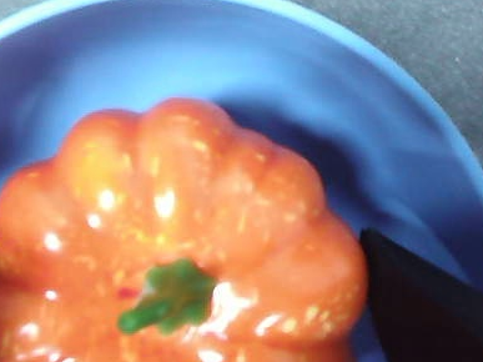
- end effector lateral offset to the thin green stem: 0.002 m to the left
